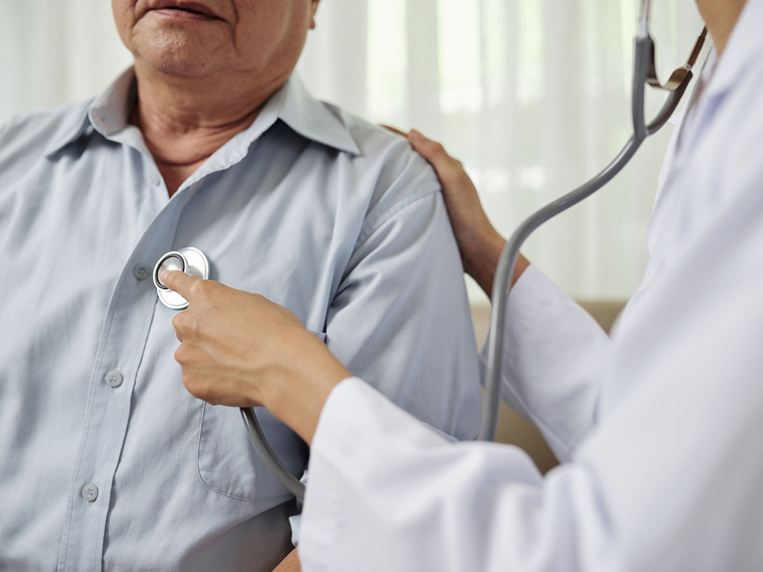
As the crow flies, the stethoscope chest piece located at 183,264 to the spot at pixel 191,351 is 3.8 inches.
The z-distance from the camera to the stethoscope chest piece located at 183,264 is 28.6 inches.
The spot at pixel 212,26 lies at roughly 29.8 inches from the camera.
The camera is separated from the spot at pixel 240,354 by 24.4 inches.
The camera's distance to the spot at pixel 191,351 comes out to 25.6 inches.
The camera sees the spot at pixel 702,239 at a depth of 19.6 inches.
A string stretched from the spot at pixel 240,354 to the spot at pixel 212,26 would measure 10.8 inches.
